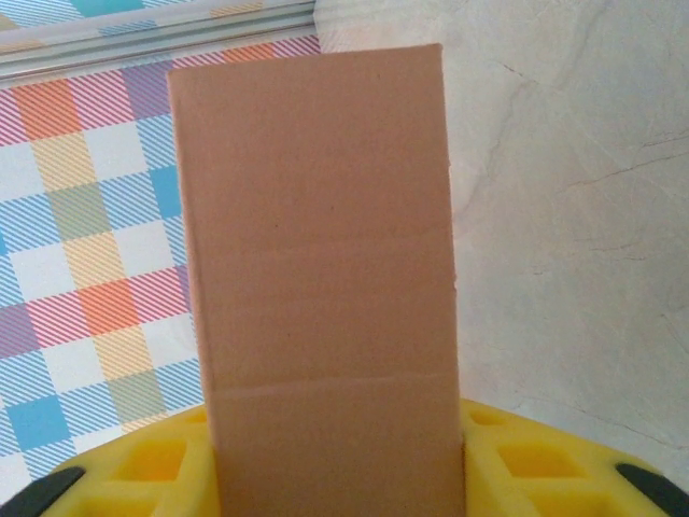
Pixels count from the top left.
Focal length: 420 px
Estimate depth: pixel (148, 347).
Answer:
765 millimeters
Between pixel (545, 434) and pixel (182, 38), which is further from where the shot was taken?
Answer:
Pixel (182, 38)
Let me know the depth of pixel (205, 194).
Answer:
65 millimeters
